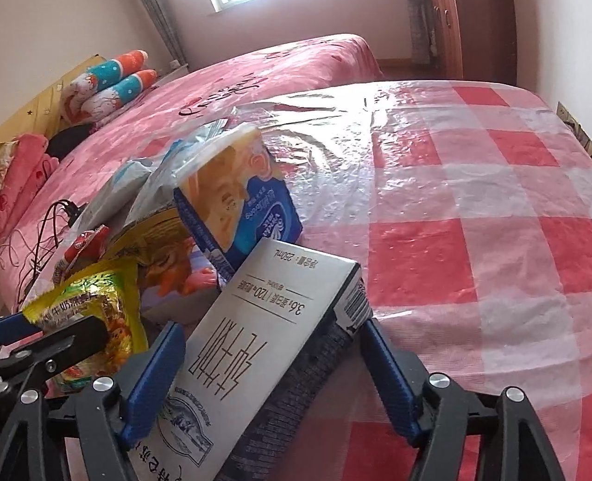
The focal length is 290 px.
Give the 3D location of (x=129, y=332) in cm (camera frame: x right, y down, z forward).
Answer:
(-8.5, 4.7, 12.4)

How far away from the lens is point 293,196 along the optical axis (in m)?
0.207

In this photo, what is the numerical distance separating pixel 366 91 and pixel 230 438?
1.151 ft

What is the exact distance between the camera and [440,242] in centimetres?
14.5

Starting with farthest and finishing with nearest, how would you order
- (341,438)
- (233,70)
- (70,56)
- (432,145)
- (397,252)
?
(70,56) > (233,70) > (432,145) > (397,252) > (341,438)

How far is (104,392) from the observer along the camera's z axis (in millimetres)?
59

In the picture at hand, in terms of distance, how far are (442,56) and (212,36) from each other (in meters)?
2.072

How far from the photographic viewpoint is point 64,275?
164 millimetres

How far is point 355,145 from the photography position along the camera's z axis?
0.231 meters

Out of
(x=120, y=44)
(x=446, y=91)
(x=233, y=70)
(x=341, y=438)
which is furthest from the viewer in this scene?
(x=120, y=44)

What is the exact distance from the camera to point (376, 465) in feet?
0.273

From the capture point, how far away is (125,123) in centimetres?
118.3

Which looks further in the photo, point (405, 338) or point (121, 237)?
point (121, 237)

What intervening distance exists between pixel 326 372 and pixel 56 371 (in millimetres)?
117

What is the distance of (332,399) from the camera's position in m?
0.108

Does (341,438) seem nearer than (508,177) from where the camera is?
Yes

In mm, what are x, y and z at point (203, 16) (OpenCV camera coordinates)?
(-838, -2178, 2023)

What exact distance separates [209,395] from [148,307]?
73mm

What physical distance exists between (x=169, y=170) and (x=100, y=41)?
9.506 ft

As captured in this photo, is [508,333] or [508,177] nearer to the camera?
[508,333]

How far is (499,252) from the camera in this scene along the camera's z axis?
5.06 inches

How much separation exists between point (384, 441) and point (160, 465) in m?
0.089

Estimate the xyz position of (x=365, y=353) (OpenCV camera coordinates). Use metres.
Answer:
(0.029, 0.046, 0.108)
